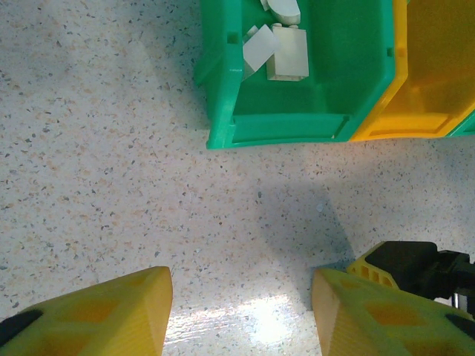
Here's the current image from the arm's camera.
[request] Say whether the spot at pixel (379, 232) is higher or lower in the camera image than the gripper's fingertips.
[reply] higher
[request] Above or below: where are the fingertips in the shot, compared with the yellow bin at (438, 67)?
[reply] below
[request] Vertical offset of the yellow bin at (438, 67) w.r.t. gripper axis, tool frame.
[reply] up: 4.2cm
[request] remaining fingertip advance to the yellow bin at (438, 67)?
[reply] 23.2cm
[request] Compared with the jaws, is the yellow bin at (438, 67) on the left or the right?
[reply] right
